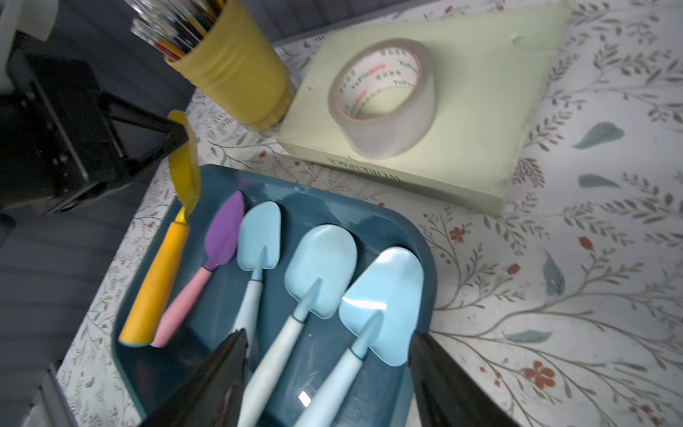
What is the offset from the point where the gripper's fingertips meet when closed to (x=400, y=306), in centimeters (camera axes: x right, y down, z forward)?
(6.0, 2.9, 11.4)

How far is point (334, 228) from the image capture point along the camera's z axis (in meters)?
0.262

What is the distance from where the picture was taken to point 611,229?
0.575ft

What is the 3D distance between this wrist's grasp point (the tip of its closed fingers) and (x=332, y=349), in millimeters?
158

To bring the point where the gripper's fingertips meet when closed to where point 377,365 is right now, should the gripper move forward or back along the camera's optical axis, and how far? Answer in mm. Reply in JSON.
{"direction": "forward", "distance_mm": 114}

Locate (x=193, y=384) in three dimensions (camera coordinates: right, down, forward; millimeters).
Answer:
(-37, 44, 64)

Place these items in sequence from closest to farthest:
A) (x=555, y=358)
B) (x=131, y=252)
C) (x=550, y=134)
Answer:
(x=555, y=358)
(x=550, y=134)
(x=131, y=252)

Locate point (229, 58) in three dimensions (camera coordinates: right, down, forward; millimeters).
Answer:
(-117, -162, 276)

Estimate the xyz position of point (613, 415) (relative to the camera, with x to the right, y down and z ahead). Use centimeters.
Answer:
(17.4, 11.8, 14.7)

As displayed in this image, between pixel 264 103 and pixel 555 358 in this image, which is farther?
pixel 264 103

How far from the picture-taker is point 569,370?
6.35 inches

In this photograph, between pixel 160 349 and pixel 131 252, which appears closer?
pixel 160 349

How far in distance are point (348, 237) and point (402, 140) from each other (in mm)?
105

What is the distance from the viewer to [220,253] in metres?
0.342

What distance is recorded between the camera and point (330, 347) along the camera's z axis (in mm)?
234

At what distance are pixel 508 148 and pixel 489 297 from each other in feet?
0.371

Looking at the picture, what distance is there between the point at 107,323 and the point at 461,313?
0.572m

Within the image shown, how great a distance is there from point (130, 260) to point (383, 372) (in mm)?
517

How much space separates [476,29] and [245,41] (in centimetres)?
24.5

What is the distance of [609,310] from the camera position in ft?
0.533

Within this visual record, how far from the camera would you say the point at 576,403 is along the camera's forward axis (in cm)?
15.5

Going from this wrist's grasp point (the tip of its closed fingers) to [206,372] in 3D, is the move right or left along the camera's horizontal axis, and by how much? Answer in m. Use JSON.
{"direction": "left", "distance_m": 0.036}

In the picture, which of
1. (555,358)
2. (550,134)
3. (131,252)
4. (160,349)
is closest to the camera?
(555,358)

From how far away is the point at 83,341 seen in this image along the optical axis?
1.467 ft

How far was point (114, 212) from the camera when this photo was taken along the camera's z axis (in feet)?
1.685

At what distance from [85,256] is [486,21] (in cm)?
74.1
